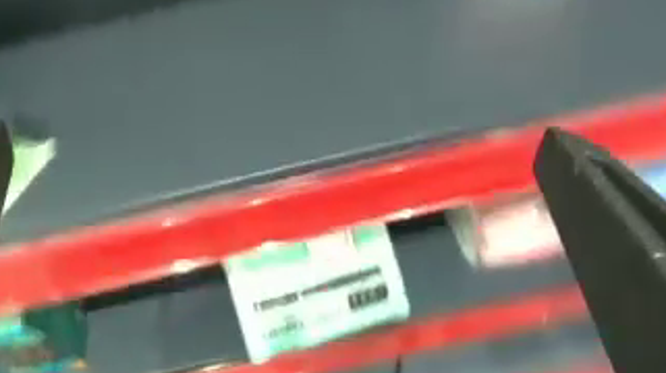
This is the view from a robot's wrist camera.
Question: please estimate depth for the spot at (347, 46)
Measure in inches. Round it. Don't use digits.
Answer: Sixteen inches.

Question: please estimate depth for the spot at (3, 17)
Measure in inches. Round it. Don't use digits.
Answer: Seventeen inches.

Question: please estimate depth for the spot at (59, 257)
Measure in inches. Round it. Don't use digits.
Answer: Fourteen inches.

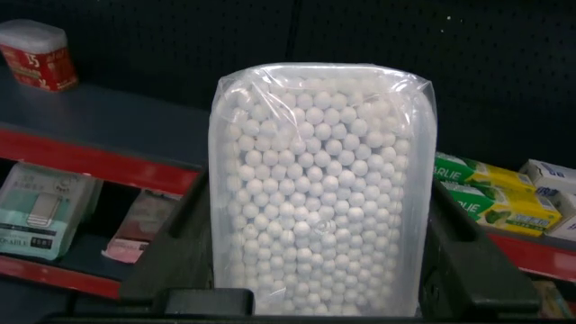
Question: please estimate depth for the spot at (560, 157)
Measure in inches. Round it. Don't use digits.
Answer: Twenty-five inches.

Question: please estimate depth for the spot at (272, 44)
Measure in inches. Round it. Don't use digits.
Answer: Twenty-three inches.

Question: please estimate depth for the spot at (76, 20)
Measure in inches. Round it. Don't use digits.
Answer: Twenty-four inches.

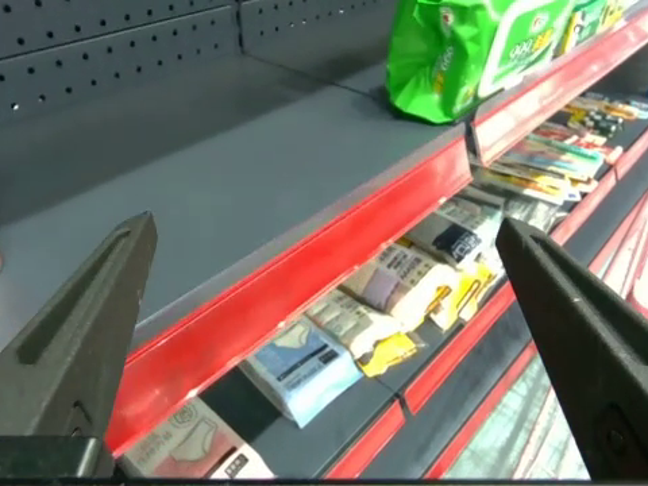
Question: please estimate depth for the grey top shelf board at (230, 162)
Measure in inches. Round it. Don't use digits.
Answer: Thirteen inches.

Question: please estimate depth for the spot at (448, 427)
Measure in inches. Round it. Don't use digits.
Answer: Thirty-nine inches.

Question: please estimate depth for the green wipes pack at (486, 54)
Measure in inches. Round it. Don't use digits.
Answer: Fourteen inches.

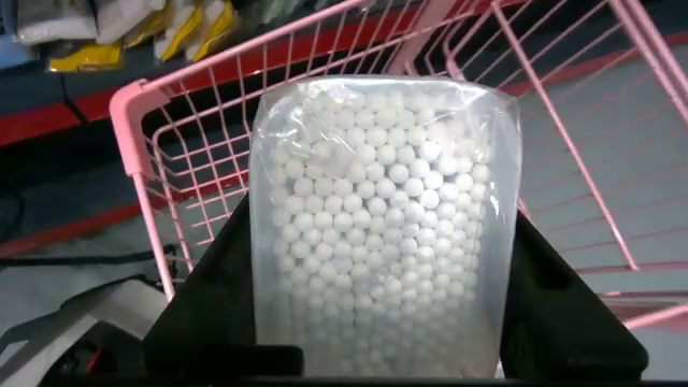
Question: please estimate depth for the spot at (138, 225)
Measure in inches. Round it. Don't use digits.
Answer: Thirty-eight inches.

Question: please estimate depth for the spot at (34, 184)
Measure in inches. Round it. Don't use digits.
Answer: Thirty-five inches.

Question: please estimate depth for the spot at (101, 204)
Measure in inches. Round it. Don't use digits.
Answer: Thirty-six inches.

